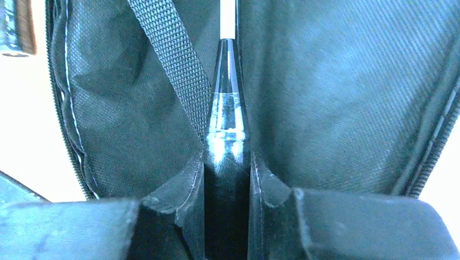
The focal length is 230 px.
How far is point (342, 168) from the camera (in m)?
0.172
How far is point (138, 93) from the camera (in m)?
0.198
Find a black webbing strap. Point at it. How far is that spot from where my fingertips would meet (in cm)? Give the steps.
Where the fingertips would meet: pixel (218, 156), depth ≈ 14.9 cm
Black webbing strap: pixel (181, 67), depth ≈ 15.0 cm
Forward = object depth - fingertip depth = 15.0 - 14.9 = 0.1 cm
Right of the fingertips ≈ -2.4 cm
Down from the fingertips ≈ -5.8 cm
Straight-line distance = sqrt(forward^2 + right^2 + down^2) = sqrt(0.1^2 + (-2.4)^2 + (-5.8)^2) = 6.3 cm
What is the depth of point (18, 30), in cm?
23.6
